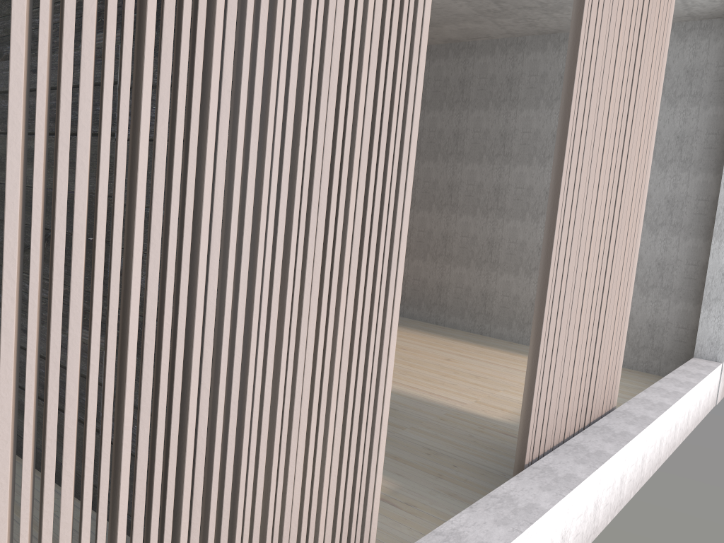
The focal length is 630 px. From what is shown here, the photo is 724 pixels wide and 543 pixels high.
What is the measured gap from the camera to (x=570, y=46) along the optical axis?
2190 mm

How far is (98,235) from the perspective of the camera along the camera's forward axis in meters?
0.88

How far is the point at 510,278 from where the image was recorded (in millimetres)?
5788

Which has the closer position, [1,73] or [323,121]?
[323,121]

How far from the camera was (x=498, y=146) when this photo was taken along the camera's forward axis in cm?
583

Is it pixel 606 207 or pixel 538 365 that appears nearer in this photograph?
pixel 538 365

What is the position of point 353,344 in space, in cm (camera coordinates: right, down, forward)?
(-2, 16, 139)

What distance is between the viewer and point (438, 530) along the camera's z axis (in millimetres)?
1753

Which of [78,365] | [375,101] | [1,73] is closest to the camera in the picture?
[78,365]

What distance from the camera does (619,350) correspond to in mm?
3062

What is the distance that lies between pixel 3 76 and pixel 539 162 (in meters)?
4.31

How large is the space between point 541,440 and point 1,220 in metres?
2.34

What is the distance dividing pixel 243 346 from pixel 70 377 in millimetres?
347

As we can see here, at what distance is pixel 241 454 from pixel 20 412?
1.78 metres

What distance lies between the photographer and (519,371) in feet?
15.5

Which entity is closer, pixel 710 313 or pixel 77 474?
pixel 77 474

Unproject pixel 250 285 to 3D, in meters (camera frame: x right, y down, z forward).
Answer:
(-0.20, 0.03, 1.15)

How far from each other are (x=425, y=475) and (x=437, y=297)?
364cm

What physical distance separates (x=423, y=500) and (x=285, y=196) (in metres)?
1.74

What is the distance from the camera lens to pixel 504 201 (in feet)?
19.0

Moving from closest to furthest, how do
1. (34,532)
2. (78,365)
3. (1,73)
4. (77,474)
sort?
(78,365) → (34,532) → (77,474) → (1,73)

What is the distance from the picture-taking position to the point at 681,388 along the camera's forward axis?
362 centimetres

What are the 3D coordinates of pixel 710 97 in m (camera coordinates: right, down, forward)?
(2.64, -1.31, 4.75)
